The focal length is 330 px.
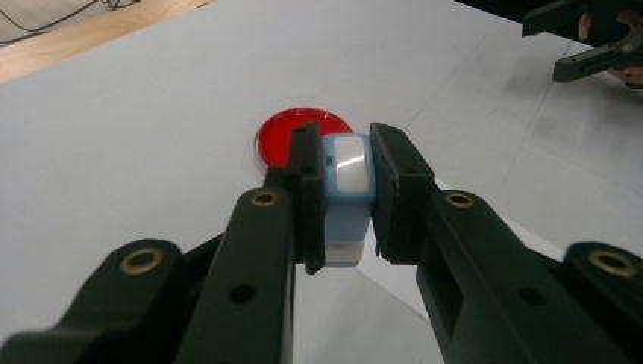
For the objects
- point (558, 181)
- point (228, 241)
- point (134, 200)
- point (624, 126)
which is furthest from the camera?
point (624, 126)

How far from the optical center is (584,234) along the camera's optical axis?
0.239m

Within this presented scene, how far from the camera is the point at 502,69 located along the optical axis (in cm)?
37.4

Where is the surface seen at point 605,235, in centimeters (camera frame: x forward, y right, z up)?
(24.1, 20.9, -4.0)

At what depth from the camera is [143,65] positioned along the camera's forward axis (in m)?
0.311

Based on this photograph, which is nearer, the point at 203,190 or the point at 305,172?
the point at 305,172

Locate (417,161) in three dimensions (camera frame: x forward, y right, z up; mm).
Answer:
(90, 26, 6)

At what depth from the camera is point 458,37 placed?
41.4cm

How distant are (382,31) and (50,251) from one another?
1.276ft

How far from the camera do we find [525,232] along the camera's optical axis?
0.234 metres

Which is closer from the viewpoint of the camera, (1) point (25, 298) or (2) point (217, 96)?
(1) point (25, 298)

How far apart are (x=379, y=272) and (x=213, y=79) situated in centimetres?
23.1

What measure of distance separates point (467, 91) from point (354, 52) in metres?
0.128

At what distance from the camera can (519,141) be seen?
297mm

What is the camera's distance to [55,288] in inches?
7.09

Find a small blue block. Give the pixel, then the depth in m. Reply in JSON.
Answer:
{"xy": [348, 199], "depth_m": 0.100}

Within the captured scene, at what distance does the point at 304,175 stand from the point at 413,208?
1.18 inches

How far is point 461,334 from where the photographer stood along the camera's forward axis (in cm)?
6.3
